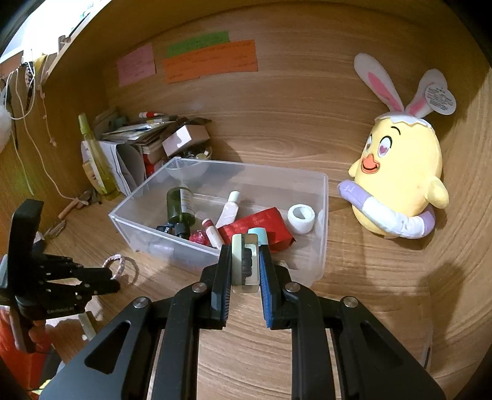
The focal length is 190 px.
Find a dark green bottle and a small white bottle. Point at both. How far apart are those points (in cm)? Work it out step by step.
Dark green bottle: at (180, 210), depth ≈ 25.3 cm
Small white bottle: at (228, 217), depth ≈ 27.7 cm
Offset across the image ≈ 6.6 cm
Depth offset = 27.7 − 25.3 = 2.4 cm
Total distance = √(offset across the image² + depth offset²) = √(6.6² + 2.4²) = 7.0 cm
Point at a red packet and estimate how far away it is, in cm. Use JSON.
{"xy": [269, 218], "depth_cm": 24.7}
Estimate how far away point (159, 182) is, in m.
0.29
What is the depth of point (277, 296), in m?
0.07
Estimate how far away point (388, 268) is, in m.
0.19
